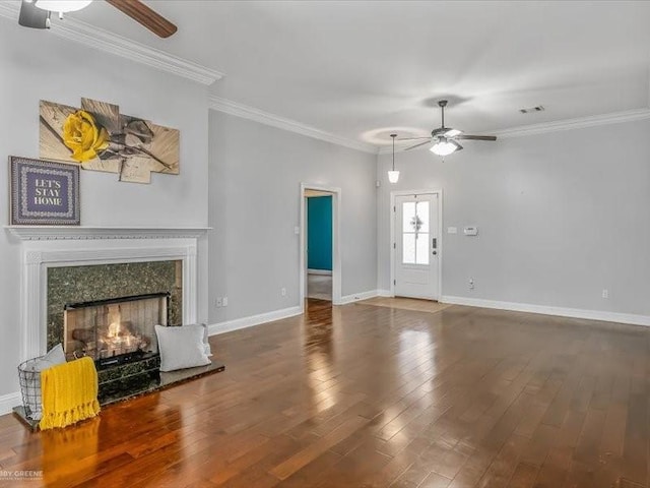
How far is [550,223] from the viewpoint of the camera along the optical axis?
6.54 meters

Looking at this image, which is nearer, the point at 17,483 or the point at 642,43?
the point at 17,483

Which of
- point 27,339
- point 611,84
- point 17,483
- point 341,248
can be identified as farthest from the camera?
point 341,248

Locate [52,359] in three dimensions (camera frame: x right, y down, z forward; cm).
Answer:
(-205, 87, 312)

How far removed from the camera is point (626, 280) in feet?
19.5

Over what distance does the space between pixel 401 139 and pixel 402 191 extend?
1082 millimetres

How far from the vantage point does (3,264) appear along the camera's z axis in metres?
3.09

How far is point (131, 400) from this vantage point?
129 inches

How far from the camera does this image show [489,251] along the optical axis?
7.15m

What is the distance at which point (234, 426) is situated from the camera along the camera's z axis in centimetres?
286

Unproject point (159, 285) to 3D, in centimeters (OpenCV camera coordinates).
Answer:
(-165, 41, 414)

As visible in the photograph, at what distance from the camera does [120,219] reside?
12.3 ft

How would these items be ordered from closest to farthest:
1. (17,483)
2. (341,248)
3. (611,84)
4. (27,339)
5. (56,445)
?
(17,483)
(56,445)
(27,339)
(611,84)
(341,248)

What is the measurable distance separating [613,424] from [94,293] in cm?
418

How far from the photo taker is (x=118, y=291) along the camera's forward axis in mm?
3801

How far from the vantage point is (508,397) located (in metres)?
3.36

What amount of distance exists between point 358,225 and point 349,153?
1367 millimetres

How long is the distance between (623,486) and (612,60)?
3838mm

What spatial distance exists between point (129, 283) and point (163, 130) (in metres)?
1.51

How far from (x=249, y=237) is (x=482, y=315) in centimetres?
382

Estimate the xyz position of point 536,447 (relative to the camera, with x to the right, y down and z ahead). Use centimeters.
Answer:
(131, 126, 257)

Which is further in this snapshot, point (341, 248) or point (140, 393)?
point (341, 248)

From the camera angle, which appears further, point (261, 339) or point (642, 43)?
point (261, 339)
